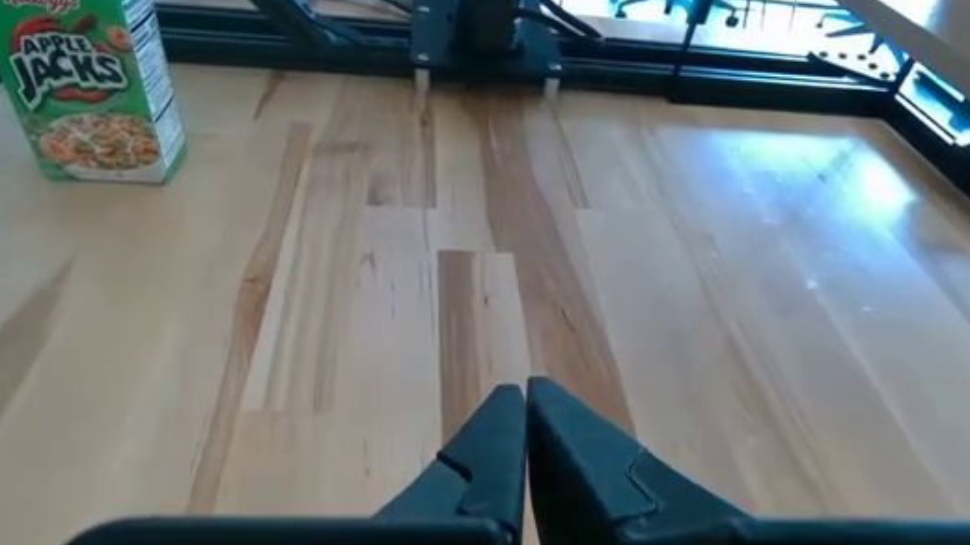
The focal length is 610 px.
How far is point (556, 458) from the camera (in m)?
0.078
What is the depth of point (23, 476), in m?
0.231
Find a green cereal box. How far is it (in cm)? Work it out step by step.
Position in the image: (62, 10)
Edges: (4, 84), (161, 47)
Size in pixels = √((161 − 4)² + (84 − 47)²) = 161 px
Actual size ≈ 8.2 cm
Depth = focal length × actual size / size in pixels = 610 × 8.2 / 161 = 31.1 cm
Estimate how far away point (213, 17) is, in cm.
50.5
